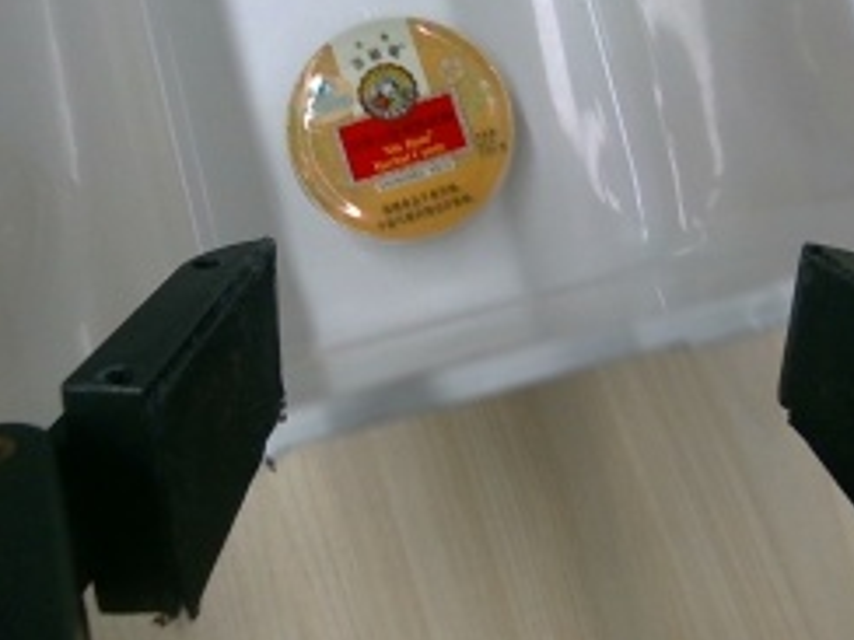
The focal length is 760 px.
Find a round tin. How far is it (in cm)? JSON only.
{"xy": [400, 138], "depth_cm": 23.6}
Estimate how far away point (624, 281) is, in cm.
25.9
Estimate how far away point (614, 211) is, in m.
0.26
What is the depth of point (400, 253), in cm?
26.1
